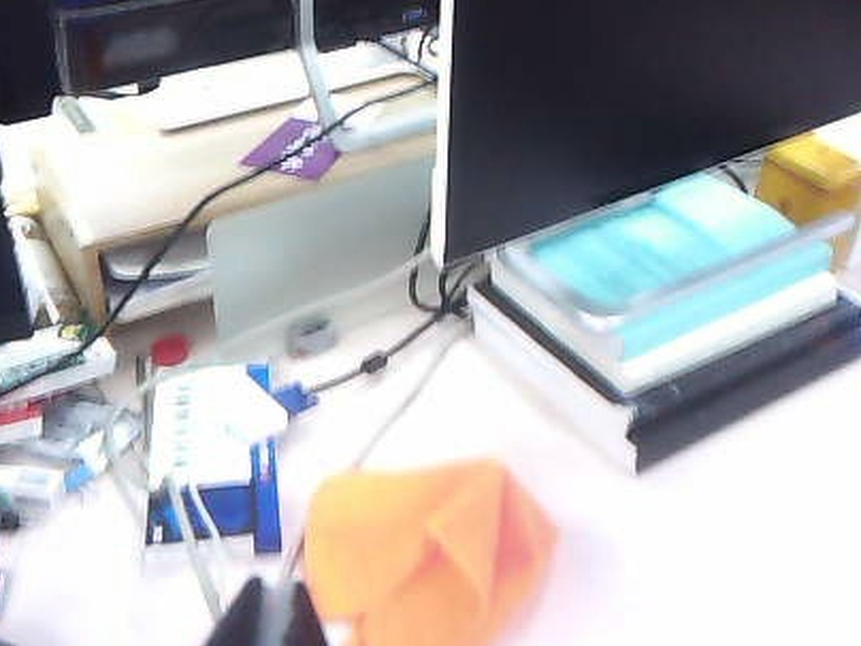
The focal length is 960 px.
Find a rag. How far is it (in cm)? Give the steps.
Position in the image: (427, 566)
Endpoints: (344, 473), (502, 638)
Apparent size = √((502 - 344)² + (638 - 473)²) = 228 px
Physical size ≈ 15.2 cm
Depth = focal length × physical size / apparent size = 960 × 15.2 / 228 = 64.0 cm
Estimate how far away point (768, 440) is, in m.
0.797
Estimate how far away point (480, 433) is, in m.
0.804
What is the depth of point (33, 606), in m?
0.667
